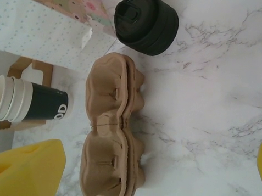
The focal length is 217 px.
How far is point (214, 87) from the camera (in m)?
0.274
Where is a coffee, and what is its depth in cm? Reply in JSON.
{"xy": [147, 24], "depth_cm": 30.5}
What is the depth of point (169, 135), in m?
0.301
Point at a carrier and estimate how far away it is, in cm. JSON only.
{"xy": [113, 126], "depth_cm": 30.3}
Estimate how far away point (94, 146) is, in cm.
33.2
